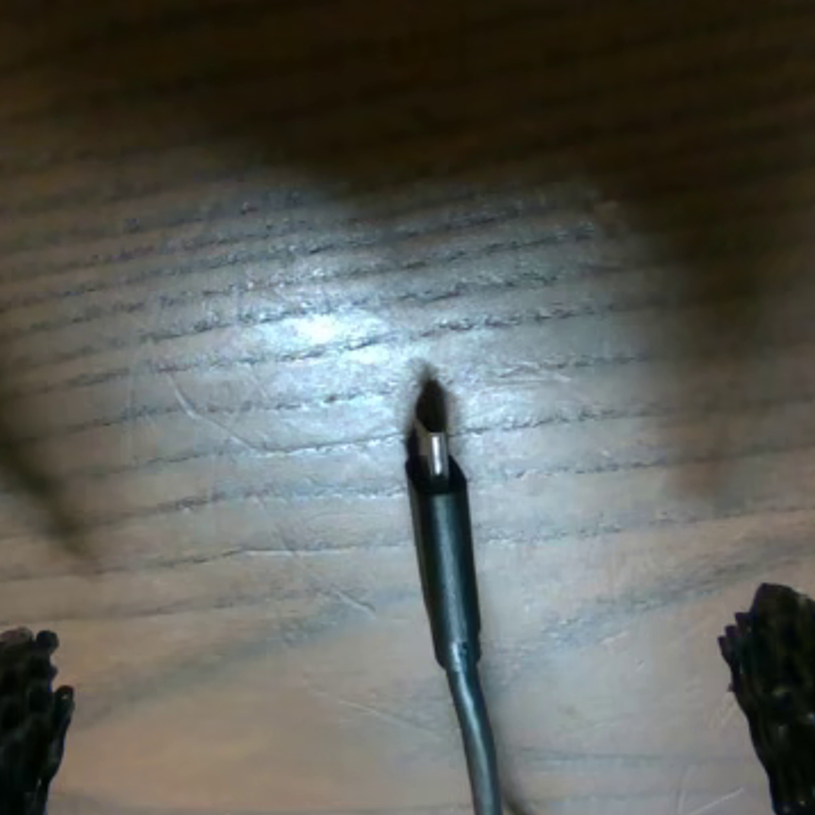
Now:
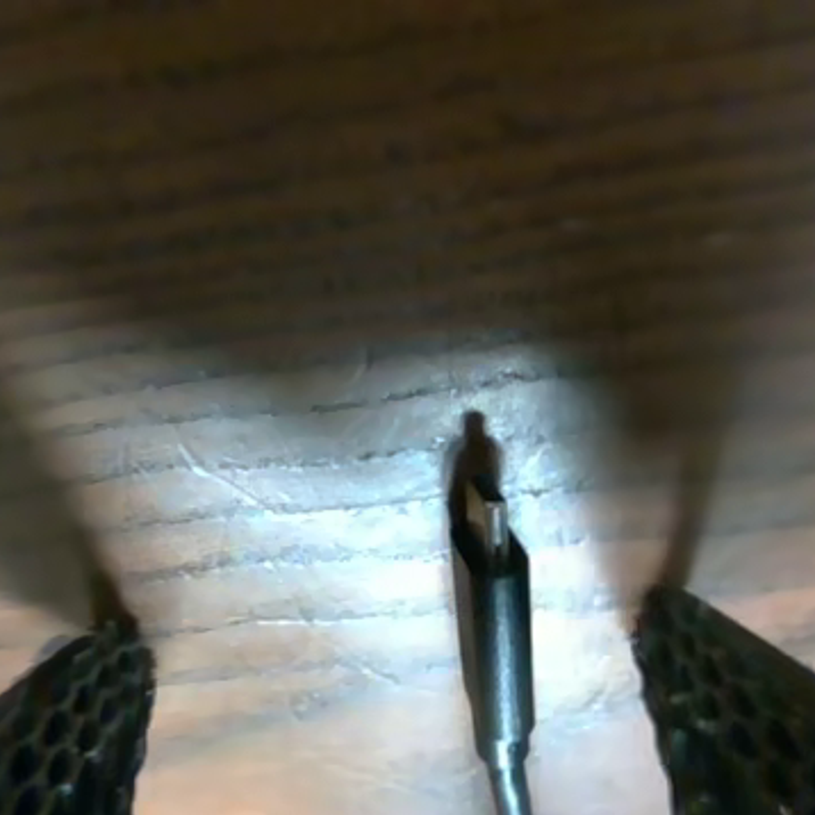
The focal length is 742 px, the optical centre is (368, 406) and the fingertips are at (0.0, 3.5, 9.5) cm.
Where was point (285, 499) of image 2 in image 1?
[266, 439]
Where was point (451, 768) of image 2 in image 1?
[430, 696]
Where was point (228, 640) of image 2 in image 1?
[224, 570]
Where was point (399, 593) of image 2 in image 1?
[369, 524]
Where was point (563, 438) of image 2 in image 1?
[495, 381]
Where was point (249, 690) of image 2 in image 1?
[244, 618]
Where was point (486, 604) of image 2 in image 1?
[430, 519]
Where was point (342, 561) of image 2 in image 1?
[317, 495]
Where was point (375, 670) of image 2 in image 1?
[354, 598]
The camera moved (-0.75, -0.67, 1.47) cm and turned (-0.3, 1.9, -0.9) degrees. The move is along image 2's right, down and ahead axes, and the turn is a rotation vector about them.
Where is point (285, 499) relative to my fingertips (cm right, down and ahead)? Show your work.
Match in image 1: (266, 439)
Lens distortion: small
Without the rotation = (266, 439) rotated by (0.3, -1.9, 0.9) degrees = (240, 433)
Shift in y = 433 - 499 = -66 px
Pixels from centre = 433 - 406 = 27 px
Depth = (focal length * move down - pixels from centre * move ahead) / shift = (742 * (-0.67) - 27 * 1.47) / (-66) = (-497.14 - 39.69) / (-66) = -536.83 / (-66) = 8.1 cm
Right of the camera = (x - centre x) * depth / focal length = (285 - 368) * 8.1 / 742 = -0.9 cm
Down from the camera = (y - centre y) * depth / focal length = (499 - 406) * 8.1 / 742 = 1.0 cm
Offset = (right, down, depth) - fingertips = (-0.9, 1.0, 8.1) - (0.0, 3.5, 9.5) = (-0.9, -2.5, -1.4) cm
Would closing now pinch that exact spot? no
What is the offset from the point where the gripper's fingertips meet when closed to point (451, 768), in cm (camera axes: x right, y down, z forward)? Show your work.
Match in image 1: (430, 696)
Lens distortion: small
Without the rotation = (430, 696) rotated by (0.3, -1.9, 0.9) degrees = (401, 692)
Shift in y = 692 - 768 = -76 px
Pixels from centre = 692 - 406 = 286 px
Depth = (focal length * move down - pixels from centre * move ahead) / shift = (742 * (-0.67) - 286 * 1.47) / (-76) = (-497.14 - 420.42) / (-76) = -917.56 / (-76) = 12.1 cm
Right of the camera = (x - centre x) * depth / focal length = (451 - 368) * 12.1 / 742 = 1.4 cm
Down from the camera = (y - centre y) * depth / focal length = (768 - 406) * 12.1 / 742 = 5.9 cm
Offset = (right, down, depth) - fingertips = (1.4, 5.9, 12.1) - (0.0, 3.5, 9.5) = (1.4, 2.4, 2.6) cm
Would closing now pinch that exact spot? no
